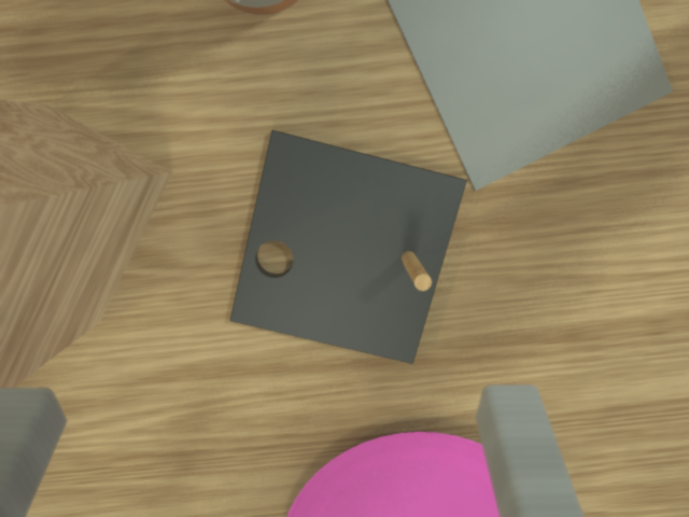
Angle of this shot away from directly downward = 12 deg
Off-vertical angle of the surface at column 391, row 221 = 90 deg
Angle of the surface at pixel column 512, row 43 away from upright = 90 deg
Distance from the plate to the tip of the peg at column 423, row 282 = 5 centimetres
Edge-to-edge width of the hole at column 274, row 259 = 2 centimetres
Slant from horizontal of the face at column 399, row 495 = 0 deg
